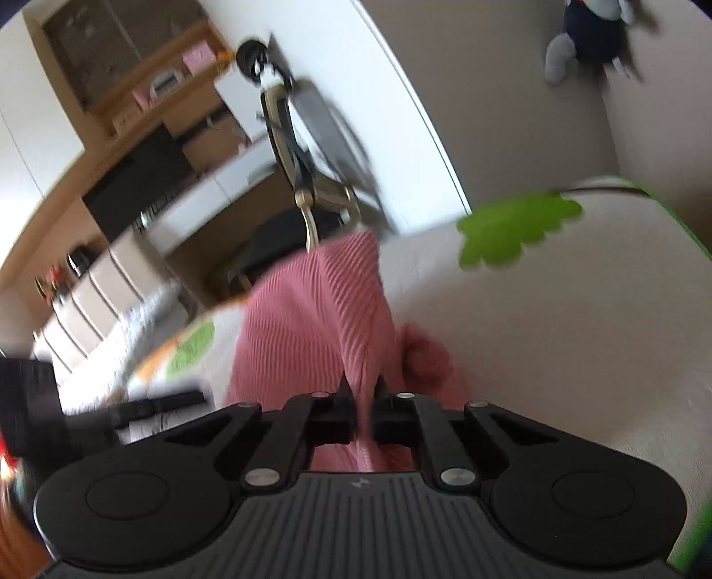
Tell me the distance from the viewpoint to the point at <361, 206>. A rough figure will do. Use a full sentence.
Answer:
The camera sees the point at <361, 206> at a depth of 4 feet.
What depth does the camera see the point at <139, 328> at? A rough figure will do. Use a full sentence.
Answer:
In camera coordinates, the point at <139, 328> has a depth of 3 feet.
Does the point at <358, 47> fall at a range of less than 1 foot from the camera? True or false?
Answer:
False
